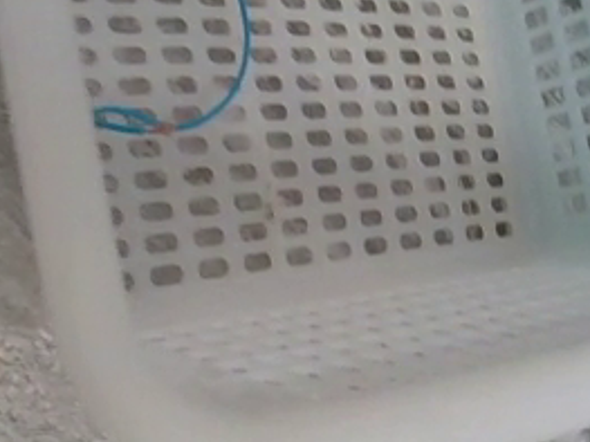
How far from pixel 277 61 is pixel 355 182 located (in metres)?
0.05

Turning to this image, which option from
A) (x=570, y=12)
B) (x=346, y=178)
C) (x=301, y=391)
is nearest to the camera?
(x=301, y=391)

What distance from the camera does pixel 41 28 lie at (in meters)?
0.14

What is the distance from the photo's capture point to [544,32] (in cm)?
34.5

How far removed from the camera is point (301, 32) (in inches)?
12.05

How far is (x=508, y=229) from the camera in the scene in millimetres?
343

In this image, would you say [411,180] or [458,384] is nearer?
[458,384]

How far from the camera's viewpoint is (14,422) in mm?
230

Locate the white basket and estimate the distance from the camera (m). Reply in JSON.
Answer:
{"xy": [39, 187], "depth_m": 0.140}

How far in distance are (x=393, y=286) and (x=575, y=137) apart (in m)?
0.10

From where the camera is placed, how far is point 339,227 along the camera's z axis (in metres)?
0.30

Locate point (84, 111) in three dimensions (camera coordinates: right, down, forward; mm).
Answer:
(-35, -18, 145)

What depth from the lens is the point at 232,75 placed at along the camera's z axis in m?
0.28

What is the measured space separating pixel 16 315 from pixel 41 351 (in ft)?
0.04

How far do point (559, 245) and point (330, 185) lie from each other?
0.10 meters

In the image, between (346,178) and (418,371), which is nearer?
(418,371)

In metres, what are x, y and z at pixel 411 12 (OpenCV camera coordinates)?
(0.042, -0.076, 0.331)

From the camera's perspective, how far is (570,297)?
26.9 cm
